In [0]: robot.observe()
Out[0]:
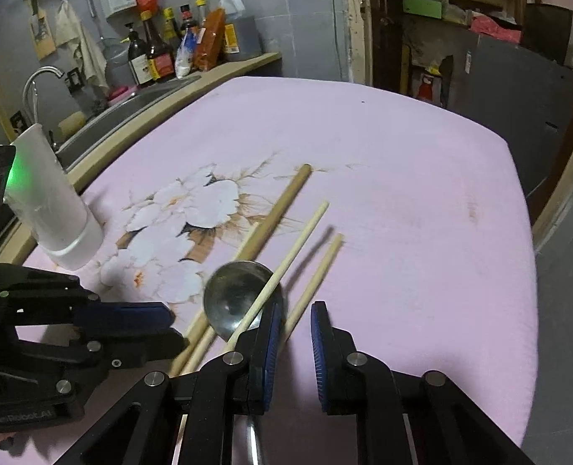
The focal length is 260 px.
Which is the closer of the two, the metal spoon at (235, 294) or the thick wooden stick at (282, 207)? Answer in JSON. {"result": "metal spoon"}
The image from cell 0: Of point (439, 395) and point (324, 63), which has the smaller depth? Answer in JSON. {"result": "point (439, 395)"}
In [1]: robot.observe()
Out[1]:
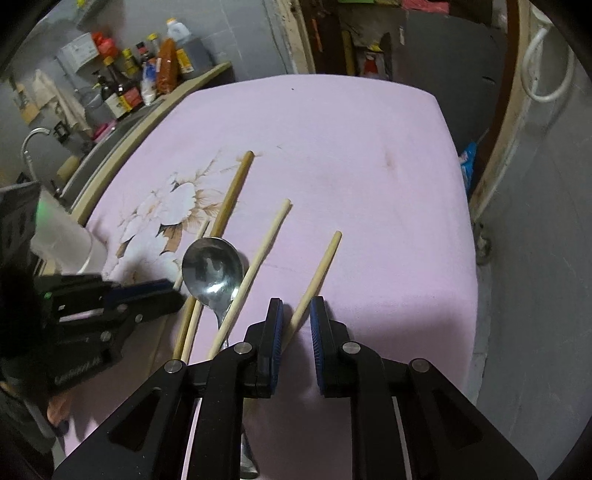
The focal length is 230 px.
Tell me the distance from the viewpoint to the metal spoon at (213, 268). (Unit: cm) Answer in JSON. {"result_cm": 13.6}
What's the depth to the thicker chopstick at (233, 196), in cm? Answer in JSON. {"result_cm": 18.4}
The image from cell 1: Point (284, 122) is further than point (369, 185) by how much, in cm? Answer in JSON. {"result_cm": 6.6}
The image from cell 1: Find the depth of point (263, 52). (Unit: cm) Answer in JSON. {"result_cm": 50.0}
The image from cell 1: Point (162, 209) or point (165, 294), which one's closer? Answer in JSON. {"result": "point (165, 294)"}
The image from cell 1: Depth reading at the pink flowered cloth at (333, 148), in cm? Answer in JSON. {"result_cm": 18.8}
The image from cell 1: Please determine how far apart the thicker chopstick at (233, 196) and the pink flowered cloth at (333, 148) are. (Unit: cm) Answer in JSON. {"result_cm": 9.8}
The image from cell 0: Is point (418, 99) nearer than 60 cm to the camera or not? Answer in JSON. {"result": false}
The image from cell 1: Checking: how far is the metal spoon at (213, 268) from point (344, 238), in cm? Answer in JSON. {"result_cm": 8.4}
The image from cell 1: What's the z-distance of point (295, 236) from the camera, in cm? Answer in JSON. {"result_cm": 15.2}
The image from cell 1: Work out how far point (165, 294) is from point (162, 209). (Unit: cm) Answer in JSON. {"result_cm": 10.2}
